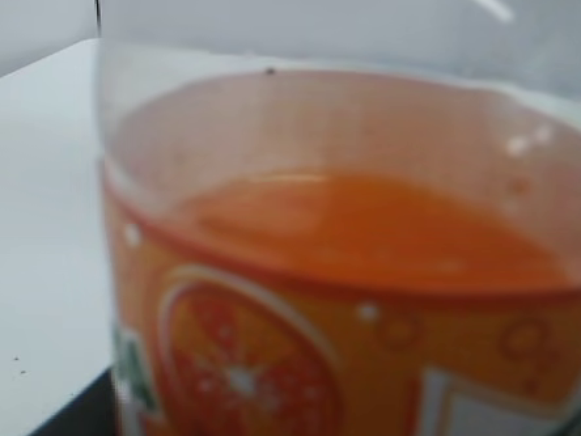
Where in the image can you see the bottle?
[380,282]

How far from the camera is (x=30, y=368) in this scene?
262mm

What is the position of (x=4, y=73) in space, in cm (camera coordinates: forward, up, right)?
(57.6, 12.8, -25.2)

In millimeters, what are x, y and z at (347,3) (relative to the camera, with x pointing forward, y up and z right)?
(545, 185, 49)

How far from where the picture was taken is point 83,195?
0.381 metres

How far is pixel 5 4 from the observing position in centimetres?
56.0

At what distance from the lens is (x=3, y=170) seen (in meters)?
0.404

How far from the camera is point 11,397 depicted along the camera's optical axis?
0.817ft

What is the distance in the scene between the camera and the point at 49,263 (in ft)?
1.055

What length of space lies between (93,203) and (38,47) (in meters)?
0.303

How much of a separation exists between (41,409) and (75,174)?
7.48 inches

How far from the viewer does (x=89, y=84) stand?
544 mm

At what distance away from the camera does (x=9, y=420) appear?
0.240 metres
